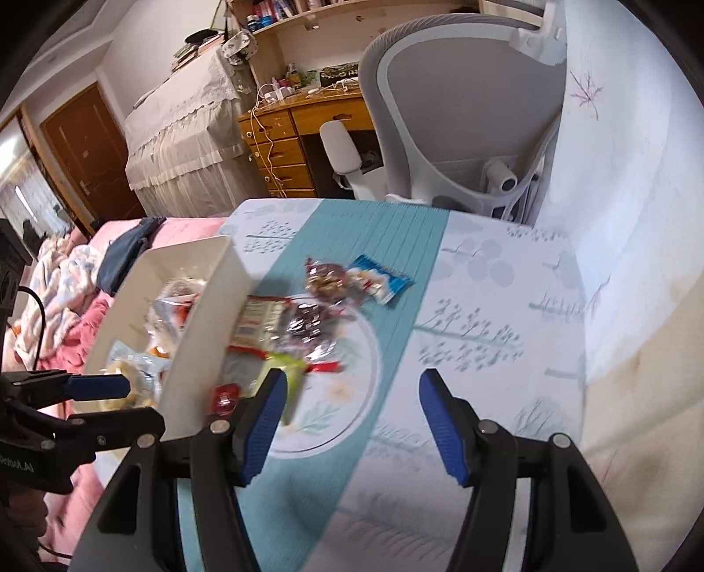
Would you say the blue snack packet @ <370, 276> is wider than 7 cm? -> no
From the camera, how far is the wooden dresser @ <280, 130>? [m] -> 1.059 m
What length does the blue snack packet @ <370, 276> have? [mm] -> 72 mm
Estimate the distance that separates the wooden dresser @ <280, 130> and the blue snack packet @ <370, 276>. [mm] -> 1143 mm
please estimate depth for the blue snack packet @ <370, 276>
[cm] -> 32.4 cm
